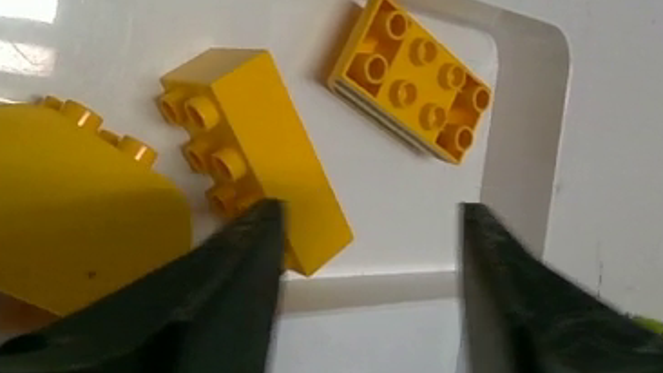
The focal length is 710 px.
Sliding a ruler held flat across the picture from its top edge downward, which of the long brick at (x=258, y=158) or the yellow toy block at (x=408, y=76) does the ruler reach first?

The yellow toy block.

Someone behind the camera is looking at the yellow toy block at (x=408, y=76). Which way should they turn their head to see the long brick at (x=258, y=158), left or right?

Left.

Claim one: the long brick at (x=258, y=158) sits left of the yellow toy block at (x=408, y=76). Claim two: the long brick at (x=258, y=158) sits right of the yellow toy block at (x=408, y=76). Which claim is false, the second claim or the first claim?

The second claim.

